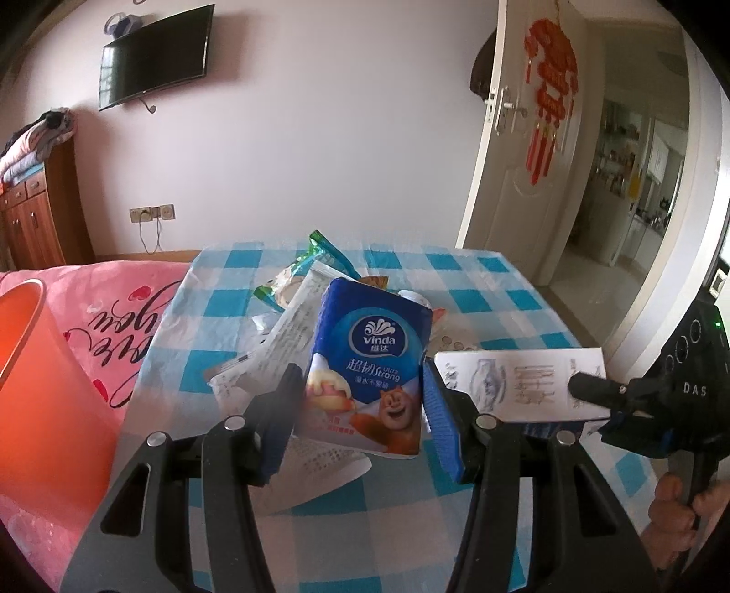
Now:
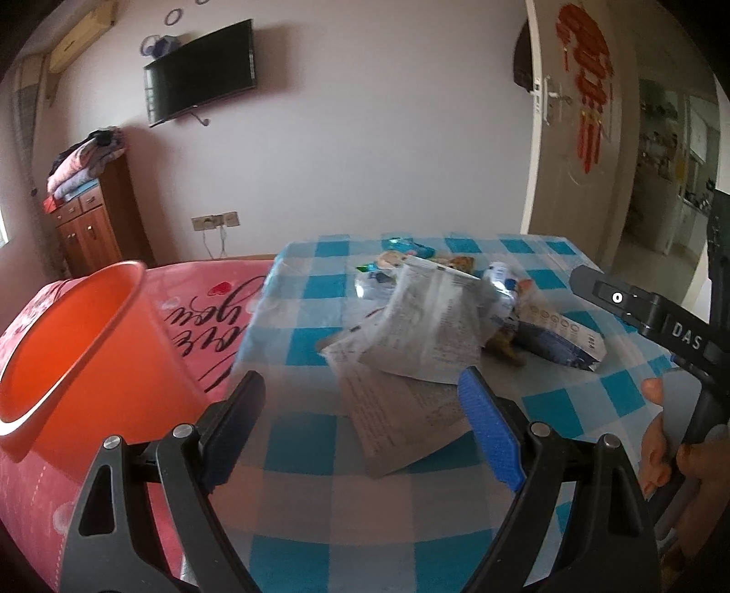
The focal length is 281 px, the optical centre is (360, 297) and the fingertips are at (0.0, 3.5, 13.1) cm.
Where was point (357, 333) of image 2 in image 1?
[243, 364]
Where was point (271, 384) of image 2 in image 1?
[163, 412]
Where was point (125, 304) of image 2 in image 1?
[26, 330]
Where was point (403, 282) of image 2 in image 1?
[299, 296]
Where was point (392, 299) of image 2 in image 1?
[282, 317]
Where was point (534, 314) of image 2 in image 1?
[446, 346]
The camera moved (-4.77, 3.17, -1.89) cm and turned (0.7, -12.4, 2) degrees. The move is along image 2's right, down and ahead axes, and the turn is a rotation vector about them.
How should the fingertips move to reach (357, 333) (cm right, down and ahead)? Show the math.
Match in image 1: (243, 364)
Lens distortion: too large to triangulate
Depth by eye ≈ 26.4 cm
Right of the camera = (x - centre x) * depth / focal length = (357 - 360) * 26.4 / 281 = -0.3 cm
Down from the camera = (y - centre y) * depth / focal length = (333 - 297) * 26.4 / 281 = 3.4 cm
From the fingertips = (right, down, depth) - fingertips = (-0.3, 3.4, 26.4) - (0.0, 3.5, 13.1) = (-0.3, -0.1, 13.3) cm
Would closing now pinch that exact spot? no
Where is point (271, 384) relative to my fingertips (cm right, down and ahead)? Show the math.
Match in image 1: (163, 412)
Lens distortion: too large to triangulate
Depth by eye ≈ 25.4 cm
Right of the camera ≈ -8.7 cm
Down from the camera ≈ 8.4 cm
From the fingertips = (right, down, depth) - fingertips = (-8.7, 8.4, 25.4) - (0.0, 3.5, 13.1) = (-8.7, 4.9, 12.3) cm
Would closing now pinch that exact spot? no
